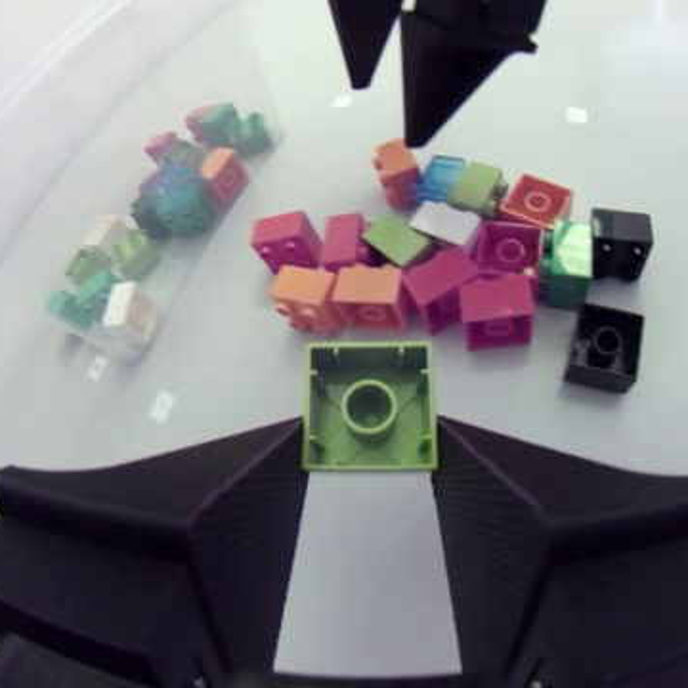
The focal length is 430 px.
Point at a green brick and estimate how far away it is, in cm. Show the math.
Location: (371, 409)
Edges: (369, 344), (369, 471)
Size in the image = 471 - 344 = 127 px
Real size ≈ 3.0 cm
Depth = focal length × real size / size in the image = 430 × 3.0 / 127 = 10.2 cm
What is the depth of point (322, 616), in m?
0.160
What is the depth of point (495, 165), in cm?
26.1
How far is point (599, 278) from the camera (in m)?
0.201
